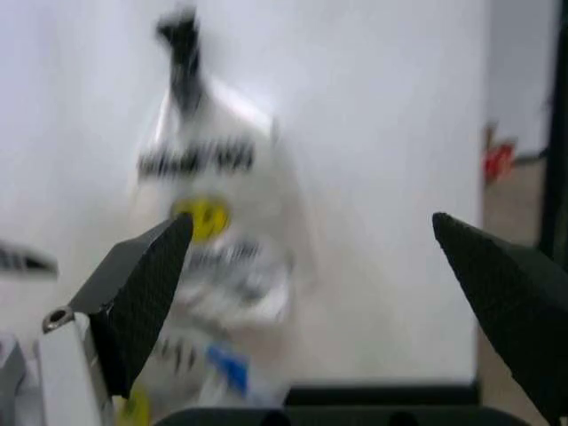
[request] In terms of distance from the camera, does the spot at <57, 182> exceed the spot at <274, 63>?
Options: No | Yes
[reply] Yes
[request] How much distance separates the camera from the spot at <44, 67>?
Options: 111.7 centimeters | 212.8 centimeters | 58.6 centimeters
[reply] 58.6 centimeters
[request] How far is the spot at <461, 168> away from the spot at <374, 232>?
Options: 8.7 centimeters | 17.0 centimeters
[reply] 17.0 centimeters
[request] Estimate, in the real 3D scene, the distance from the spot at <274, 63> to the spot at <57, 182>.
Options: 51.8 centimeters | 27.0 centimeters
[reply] 51.8 centimeters
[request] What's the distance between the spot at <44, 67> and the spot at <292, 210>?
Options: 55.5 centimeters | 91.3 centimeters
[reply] 55.5 centimeters
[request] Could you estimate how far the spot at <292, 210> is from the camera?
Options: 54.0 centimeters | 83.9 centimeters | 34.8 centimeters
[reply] 54.0 centimeters
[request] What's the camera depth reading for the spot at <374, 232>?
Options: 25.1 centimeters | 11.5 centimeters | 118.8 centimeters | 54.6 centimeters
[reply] 54.6 centimeters
